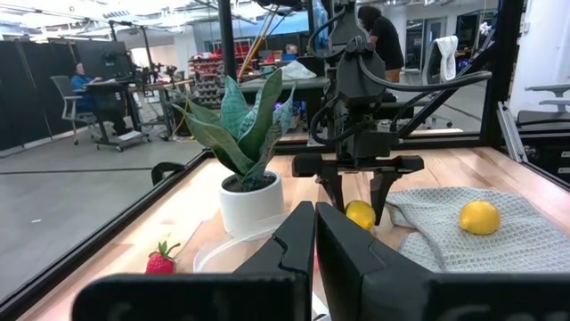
**If crop_x is updated from the potted plant's center x to the lemon's center x, does the crop move toward the right or left?
(a) left
(b) right**
(b)

**After rotating the image 180 degrees, is the lemon on the left or right of the potted plant?
(a) right
(b) left**
(b)

